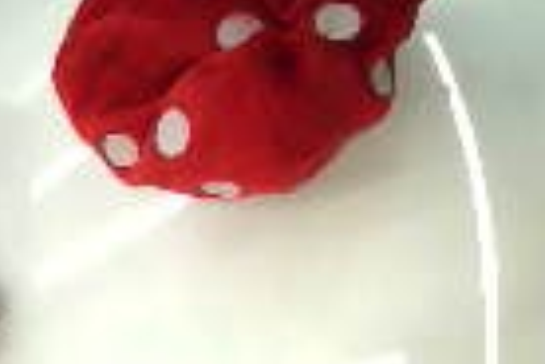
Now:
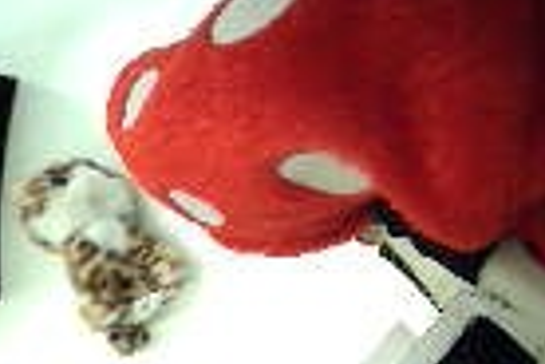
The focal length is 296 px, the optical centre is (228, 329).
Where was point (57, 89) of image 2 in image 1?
out of view
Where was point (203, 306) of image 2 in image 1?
[19, 348]
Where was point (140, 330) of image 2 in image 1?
out of view
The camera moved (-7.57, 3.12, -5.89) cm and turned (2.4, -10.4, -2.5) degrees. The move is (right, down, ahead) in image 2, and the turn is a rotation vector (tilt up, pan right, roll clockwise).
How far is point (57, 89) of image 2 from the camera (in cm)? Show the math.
Match in image 1: out of view, so can't triangulate
Depth ≈ 21.1 cm
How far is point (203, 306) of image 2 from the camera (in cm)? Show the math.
Match in image 1: (19, 348)
Lens distortion: too large to triangulate
Depth ≈ 23.3 cm
